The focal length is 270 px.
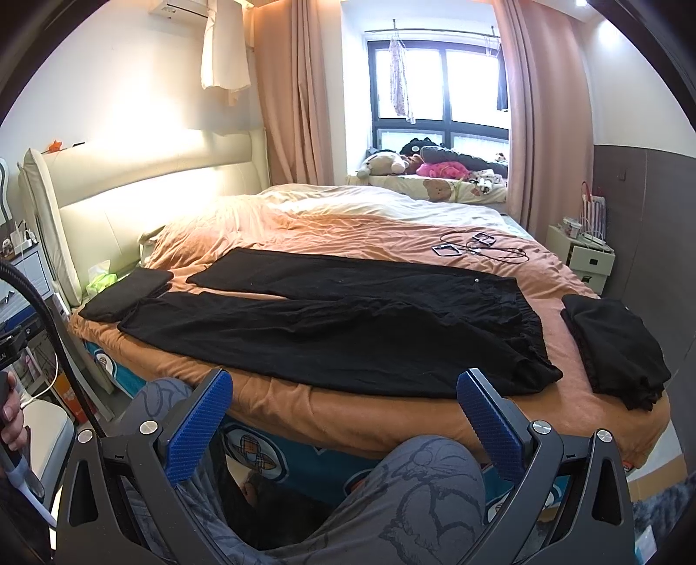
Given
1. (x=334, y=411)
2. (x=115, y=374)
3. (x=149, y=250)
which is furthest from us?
(x=149, y=250)

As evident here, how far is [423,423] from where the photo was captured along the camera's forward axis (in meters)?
0.259

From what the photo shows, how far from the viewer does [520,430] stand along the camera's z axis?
7.2 centimetres

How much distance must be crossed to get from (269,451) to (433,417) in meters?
0.249

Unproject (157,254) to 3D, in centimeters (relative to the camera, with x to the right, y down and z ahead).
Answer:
(-53.9, -11.6, 65.5)

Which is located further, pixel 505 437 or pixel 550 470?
pixel 505 437

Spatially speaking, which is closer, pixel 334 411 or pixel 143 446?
pixel 143 446

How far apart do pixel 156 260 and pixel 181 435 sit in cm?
76.7

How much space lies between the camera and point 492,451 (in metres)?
0.082

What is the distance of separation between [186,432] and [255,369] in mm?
258

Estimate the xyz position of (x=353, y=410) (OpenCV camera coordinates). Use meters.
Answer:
(0.009, 0.125, 0.281)

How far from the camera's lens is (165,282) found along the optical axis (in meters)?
0.532

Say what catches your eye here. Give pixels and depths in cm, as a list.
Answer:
- bed (348, 417): 27.7 cm

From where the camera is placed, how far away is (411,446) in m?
0.230

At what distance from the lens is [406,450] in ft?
0.746

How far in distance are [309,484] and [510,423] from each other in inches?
15.92

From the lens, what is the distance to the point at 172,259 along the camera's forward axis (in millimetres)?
644

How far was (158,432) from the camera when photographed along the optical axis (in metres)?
0.067
